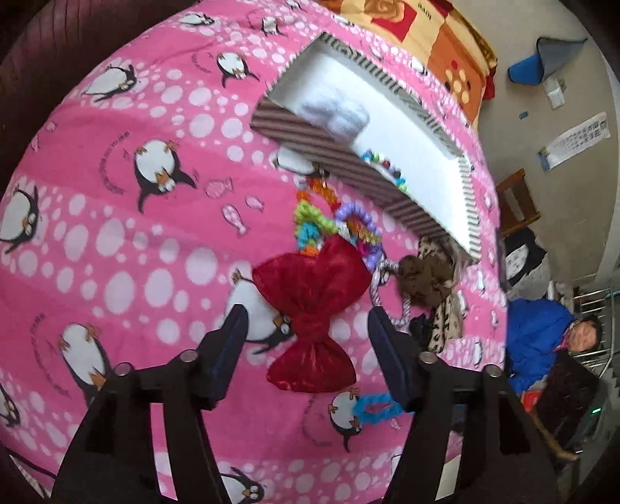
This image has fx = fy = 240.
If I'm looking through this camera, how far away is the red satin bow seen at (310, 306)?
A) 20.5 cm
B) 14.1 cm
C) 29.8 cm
B)

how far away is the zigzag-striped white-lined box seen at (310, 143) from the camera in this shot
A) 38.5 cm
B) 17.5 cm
B)

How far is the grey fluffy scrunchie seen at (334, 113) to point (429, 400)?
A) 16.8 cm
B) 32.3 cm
A)

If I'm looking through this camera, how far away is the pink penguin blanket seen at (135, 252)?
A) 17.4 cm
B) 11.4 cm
B)

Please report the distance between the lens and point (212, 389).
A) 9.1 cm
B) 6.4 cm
B)

